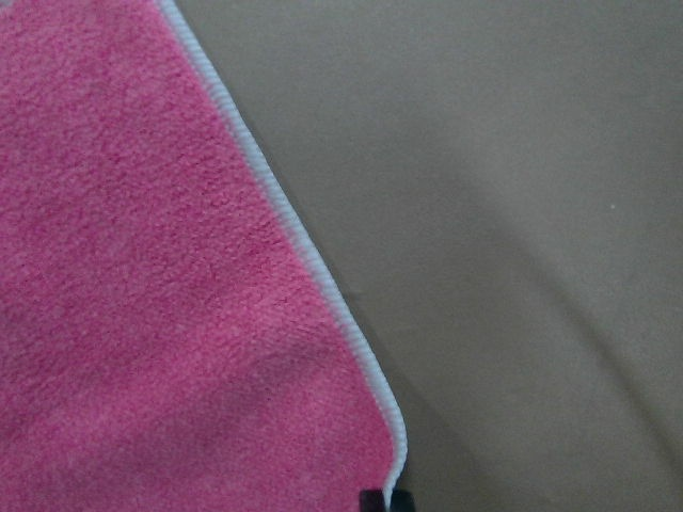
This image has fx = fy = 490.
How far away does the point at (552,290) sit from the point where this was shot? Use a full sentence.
The camera is separated from the point at (552,290) by 16.3 cm.
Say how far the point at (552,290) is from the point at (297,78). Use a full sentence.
Measured in 3D, the distance from the point at (552,290) to the point at (297,78) is 11.1 cm.
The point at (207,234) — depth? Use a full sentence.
The point at (207,234) appears at a camera distance of 16.6 cm.
